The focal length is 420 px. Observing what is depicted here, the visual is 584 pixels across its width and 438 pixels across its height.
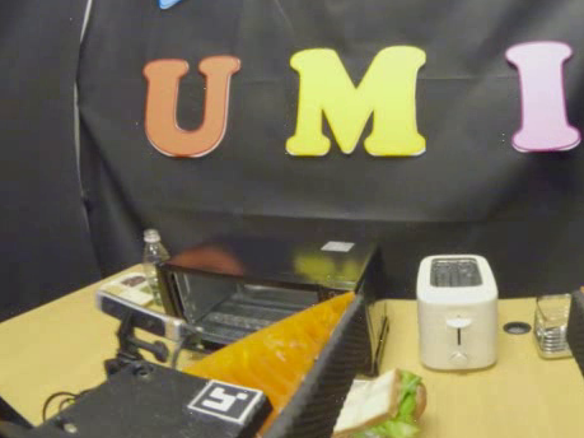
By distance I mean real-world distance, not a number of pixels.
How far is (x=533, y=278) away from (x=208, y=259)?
29.27 inches

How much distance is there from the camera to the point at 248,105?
1034 mm

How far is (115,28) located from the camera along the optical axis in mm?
1034

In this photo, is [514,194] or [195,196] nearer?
[514,194]

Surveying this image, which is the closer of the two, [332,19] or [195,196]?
[332,19]

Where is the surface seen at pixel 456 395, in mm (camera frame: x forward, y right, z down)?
(534, 211, 313)

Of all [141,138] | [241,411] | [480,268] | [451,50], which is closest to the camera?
[241,411]

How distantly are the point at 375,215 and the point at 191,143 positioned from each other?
54.2 centimetres

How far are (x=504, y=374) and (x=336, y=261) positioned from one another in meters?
0.345

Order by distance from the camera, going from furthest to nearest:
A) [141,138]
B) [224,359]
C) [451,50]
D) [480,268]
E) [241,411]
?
1. [141,138]
2. [451,50]
3. [480,268]
4. [224,359]
5. [241,411]

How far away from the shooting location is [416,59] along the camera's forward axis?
0.864 metres

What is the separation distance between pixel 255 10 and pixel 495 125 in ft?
2.372

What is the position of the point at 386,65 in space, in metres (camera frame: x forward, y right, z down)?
(0.897, 0.212, -0.415)

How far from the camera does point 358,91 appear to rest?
93.5cm

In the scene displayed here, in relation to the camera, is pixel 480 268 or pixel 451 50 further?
pixel 451 50

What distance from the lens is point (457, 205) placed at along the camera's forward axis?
2.945ft

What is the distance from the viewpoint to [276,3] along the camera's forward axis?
96.1 centimetres

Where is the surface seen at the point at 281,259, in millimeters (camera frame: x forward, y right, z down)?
(695, -20, 76)

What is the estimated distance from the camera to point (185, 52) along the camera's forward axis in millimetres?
1049

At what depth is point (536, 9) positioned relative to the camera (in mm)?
709

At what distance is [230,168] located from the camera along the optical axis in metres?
1.086

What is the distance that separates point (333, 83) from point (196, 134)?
408 millimetres

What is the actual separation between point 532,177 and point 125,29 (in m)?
1.217
